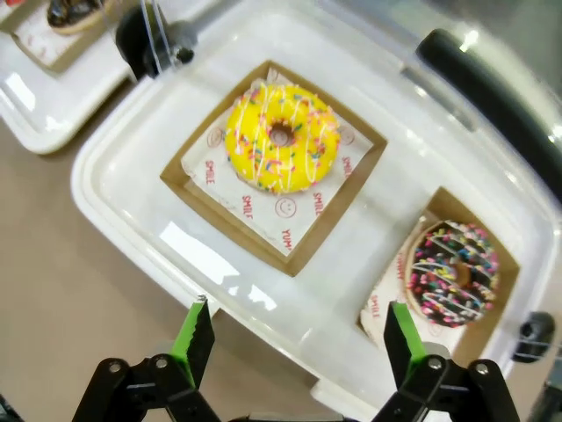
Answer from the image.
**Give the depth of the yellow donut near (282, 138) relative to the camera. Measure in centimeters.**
25.9 centimeters

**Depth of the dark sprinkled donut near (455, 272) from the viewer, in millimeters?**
235 millimeters

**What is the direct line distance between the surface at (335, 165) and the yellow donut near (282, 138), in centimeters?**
5.3 centimeters

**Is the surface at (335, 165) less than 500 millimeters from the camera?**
yes

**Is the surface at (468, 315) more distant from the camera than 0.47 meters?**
no

